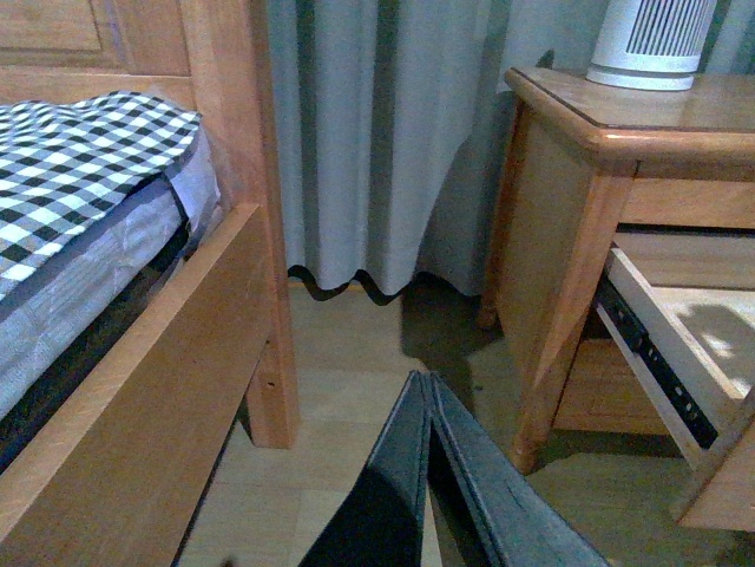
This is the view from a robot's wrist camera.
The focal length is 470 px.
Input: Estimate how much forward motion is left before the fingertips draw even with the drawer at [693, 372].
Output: roughly 17.4 cm
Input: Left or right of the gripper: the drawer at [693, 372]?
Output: right
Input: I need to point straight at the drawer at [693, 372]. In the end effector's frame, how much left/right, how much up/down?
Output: 21.1 cm right; 14.2 cm down
